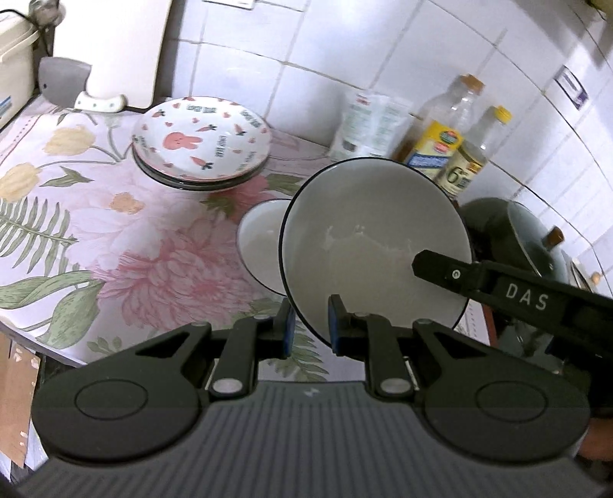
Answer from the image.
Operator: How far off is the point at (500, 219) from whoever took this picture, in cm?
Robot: Approximately 50 cm.
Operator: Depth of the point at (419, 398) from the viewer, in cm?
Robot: I'd estimate 6 cm.
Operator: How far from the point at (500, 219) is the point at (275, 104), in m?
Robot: About 0.50 m.
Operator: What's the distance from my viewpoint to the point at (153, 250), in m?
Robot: 0.29 m or so.
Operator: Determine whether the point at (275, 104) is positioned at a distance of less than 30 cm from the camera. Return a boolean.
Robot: False
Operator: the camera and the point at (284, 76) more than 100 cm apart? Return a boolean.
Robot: False
